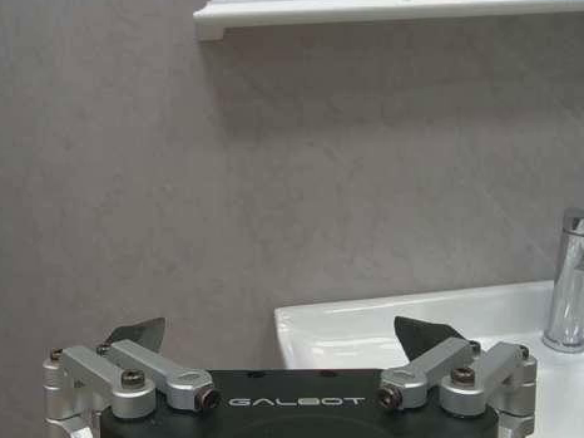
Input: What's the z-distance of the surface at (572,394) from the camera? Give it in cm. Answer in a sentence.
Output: The surface at (572,394) sits about 65.3 cm away.
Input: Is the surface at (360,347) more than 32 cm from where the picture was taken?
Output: Yep.
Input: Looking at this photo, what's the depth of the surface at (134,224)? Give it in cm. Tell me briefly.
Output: Around 64.2 cm.
